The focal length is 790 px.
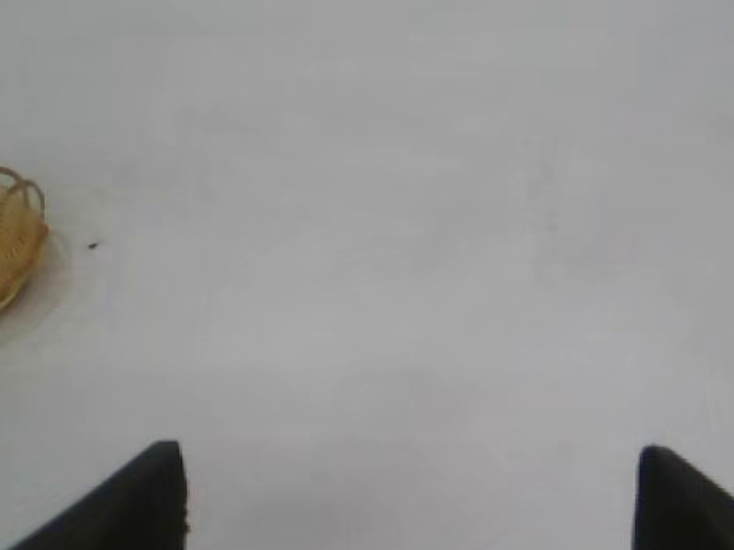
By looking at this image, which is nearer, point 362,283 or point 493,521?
point 493,521

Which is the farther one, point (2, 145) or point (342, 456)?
point (2, 145)

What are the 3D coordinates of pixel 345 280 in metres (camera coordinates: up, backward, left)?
(-0.003, -0.437, 0.012)

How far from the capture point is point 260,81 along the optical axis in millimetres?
557

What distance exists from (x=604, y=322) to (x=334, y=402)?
149 millimetres

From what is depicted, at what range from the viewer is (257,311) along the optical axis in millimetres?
424

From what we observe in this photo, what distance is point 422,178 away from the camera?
490 mm

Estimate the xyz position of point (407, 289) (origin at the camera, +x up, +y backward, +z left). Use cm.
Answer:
(-0.8, -43.1, -2.2)

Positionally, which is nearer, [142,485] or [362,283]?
[142,485]

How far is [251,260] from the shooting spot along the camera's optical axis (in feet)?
1.469

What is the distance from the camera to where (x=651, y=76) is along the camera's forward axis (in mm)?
552

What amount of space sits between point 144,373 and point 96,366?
0.024 meters

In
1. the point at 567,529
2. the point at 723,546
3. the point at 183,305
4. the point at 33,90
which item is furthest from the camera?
the point at 33,90

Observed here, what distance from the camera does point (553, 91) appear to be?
0.544 m

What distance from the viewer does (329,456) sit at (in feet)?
1.203

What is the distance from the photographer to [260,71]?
1.848 feet

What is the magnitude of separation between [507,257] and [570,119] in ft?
0.440

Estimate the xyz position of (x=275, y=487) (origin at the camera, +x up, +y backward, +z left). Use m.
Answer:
(-0.096, -0.358, 0.041)

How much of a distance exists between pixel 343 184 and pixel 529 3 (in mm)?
246

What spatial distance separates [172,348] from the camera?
0.410 meters

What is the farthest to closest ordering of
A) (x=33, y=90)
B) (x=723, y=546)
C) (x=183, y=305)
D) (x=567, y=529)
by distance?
(x=33, y=90) > (x=183, y=305) > (x=567, y=529) > (x=723, y=546)

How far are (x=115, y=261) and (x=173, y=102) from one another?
0.141 meters

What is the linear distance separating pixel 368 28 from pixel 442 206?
0.634ft
